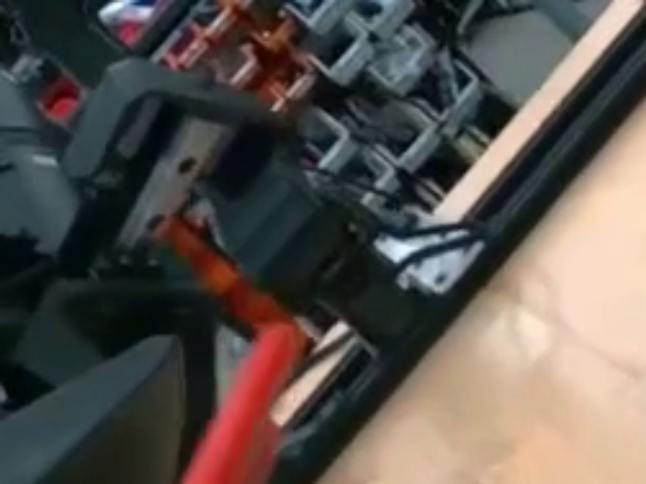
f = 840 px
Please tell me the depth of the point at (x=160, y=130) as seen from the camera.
Roughly 22.2 centimeters from the viewpoint.

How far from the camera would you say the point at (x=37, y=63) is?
Close to 56.6 centimeters.

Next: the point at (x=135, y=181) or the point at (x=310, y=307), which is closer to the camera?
It looks like the point at (x=135, y=181) is nearer.

